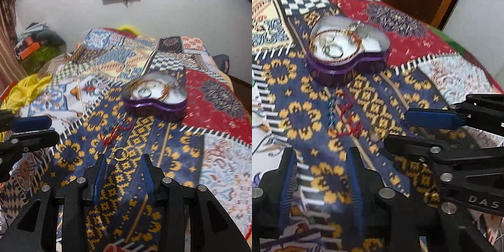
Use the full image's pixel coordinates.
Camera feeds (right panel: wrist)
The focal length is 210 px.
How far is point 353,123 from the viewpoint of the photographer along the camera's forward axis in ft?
0.655

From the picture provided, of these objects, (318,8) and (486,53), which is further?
(486,53)

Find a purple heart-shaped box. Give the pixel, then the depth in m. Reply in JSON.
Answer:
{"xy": [348, 49], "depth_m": 0.225}

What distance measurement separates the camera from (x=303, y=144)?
171 mm

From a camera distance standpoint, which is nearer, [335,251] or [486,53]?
[335,251]

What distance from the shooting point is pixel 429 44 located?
0.302 meters

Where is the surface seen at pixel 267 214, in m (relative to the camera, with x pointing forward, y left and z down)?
(0.066, 0.040, 0.036)

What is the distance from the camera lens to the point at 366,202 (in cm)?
8.3

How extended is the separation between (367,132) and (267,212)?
0.137m

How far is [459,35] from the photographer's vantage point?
1112 millimetres

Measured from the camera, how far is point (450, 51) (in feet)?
1.049

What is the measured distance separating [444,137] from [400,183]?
0.077 m

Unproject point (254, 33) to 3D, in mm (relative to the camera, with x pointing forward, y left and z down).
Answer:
(219, 159, -123)

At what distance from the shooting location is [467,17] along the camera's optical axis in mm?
1013

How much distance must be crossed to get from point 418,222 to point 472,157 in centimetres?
7.1

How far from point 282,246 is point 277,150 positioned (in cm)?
7.5

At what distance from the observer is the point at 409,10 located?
1833 millimetres

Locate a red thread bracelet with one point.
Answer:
(349,119)

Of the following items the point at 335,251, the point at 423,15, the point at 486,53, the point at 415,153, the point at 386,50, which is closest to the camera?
the point at 335,251
